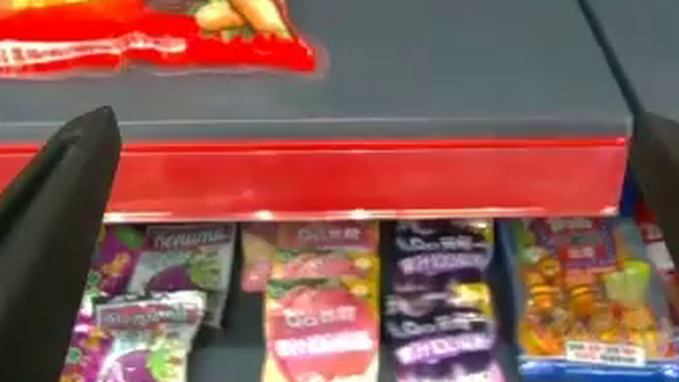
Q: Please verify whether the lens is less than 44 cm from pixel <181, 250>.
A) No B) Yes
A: A)
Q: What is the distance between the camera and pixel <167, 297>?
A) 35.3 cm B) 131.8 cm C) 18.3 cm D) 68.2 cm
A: D)
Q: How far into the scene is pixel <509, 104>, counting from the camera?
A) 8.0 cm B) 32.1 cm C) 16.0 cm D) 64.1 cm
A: B)
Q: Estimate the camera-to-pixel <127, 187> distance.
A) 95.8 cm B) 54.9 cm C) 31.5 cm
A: C)
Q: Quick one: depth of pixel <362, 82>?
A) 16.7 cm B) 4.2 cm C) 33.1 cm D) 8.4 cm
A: C)
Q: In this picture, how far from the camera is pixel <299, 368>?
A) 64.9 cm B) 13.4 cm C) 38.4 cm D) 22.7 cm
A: A)
